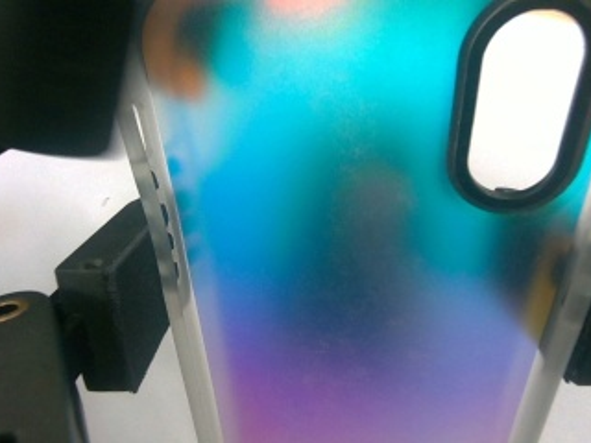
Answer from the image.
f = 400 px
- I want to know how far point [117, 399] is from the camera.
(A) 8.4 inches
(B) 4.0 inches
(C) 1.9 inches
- A
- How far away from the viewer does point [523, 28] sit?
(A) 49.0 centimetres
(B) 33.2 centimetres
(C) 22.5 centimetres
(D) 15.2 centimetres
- B
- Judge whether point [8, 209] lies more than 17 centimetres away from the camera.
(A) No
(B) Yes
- B
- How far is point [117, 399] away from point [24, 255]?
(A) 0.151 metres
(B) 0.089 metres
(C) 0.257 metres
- A
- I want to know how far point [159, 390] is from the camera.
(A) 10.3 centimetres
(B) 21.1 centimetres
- B
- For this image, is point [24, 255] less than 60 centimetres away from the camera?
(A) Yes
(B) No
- A
